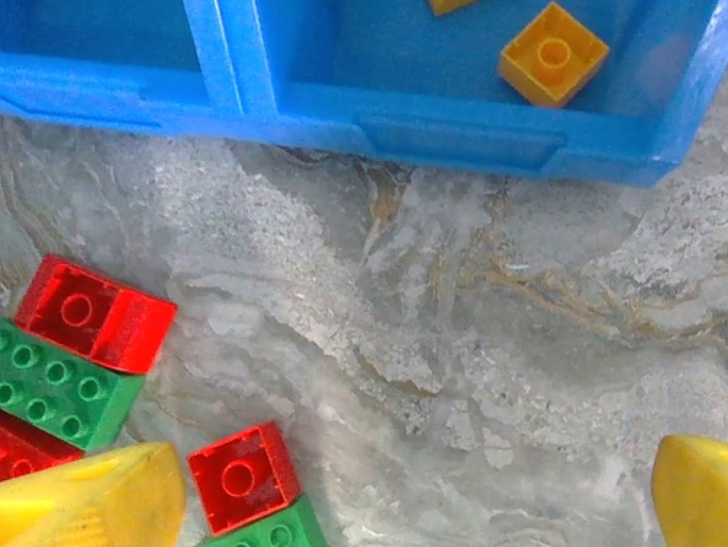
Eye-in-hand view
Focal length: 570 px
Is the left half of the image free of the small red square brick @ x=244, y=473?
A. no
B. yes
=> A.
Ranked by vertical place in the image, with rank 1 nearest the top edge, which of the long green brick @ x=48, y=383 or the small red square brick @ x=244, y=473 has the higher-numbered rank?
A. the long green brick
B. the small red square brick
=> B.
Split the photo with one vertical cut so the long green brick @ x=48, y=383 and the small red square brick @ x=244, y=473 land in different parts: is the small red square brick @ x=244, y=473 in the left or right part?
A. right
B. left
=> A.
